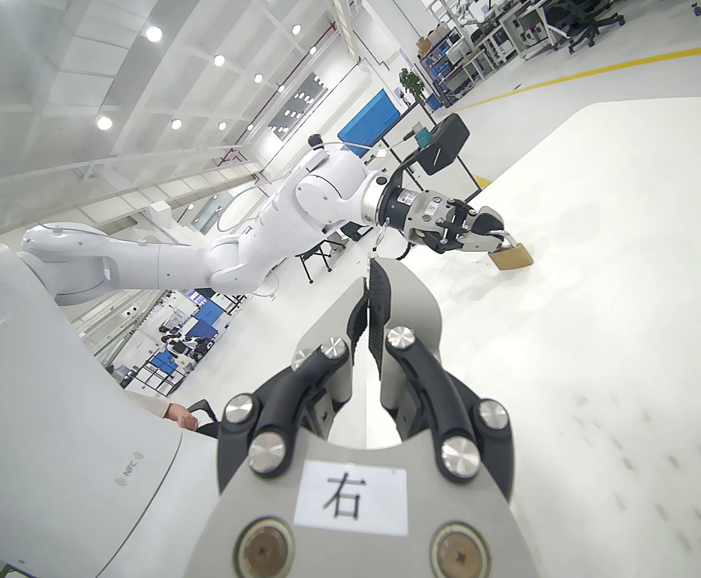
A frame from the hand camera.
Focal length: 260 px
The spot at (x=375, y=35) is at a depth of 499 cm.
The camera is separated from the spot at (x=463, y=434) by 6 cm.
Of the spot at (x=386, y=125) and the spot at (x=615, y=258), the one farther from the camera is the spot at (x=386, y=125).
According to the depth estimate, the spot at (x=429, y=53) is 450 cm from the camera.
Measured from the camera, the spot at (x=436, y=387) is 7 cm away.
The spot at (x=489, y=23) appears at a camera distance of 390 cm.
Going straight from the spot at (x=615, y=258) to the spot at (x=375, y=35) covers 666 cm.
